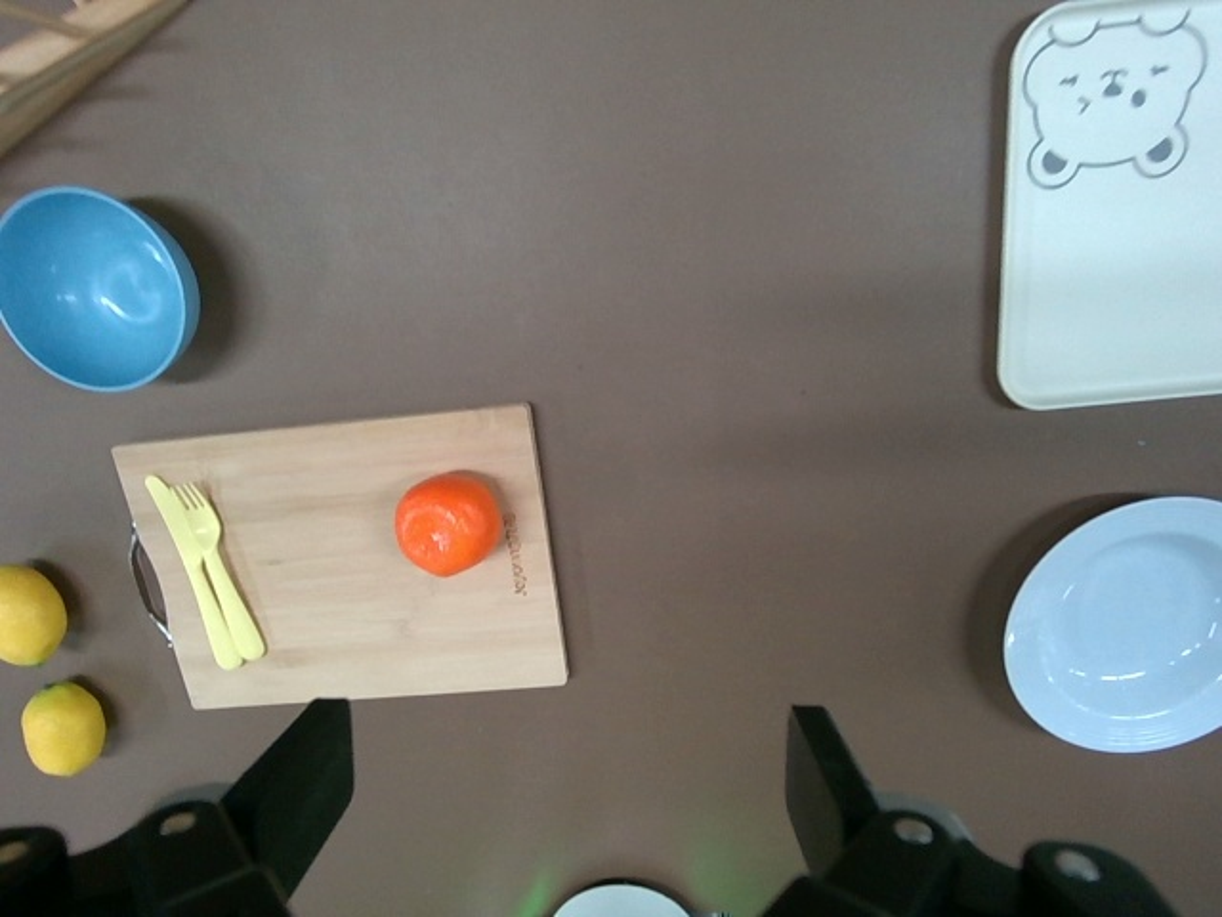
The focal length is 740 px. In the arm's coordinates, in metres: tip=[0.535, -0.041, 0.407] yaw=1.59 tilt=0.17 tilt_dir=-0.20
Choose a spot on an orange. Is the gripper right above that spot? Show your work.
Orange: at (447, 520)
Where the gripper would land: (622, 413)
Error right in the picture ≈ -0.118 m
Error up in the picture ≈ -0.059 m
Picture right, in the arm's axes = (cos(yaw), sin(yaw)) = (cos(1.59), sin(1.59)) = (-0.019, 1.000)
Picture up, in the arm's axes = (-sin(yaw), cos(yaw)) = (-1.000, -0.019)
Move = error right × picture right + error up × picture up = -0.118 × (-0.019, 1.000) + (-0.059) × (-1.000, -0.019) = (0.061, -0.117) m
New position = tip + move = (0.535, -0.041) + (0.061, -0.117) = (0.596, -0.158) m
Length of the move = √(0.061² + (-0.117)²) = 0.132 m
Lined up (within 0.02 m)? 0.132 ≥ 0.02, so no
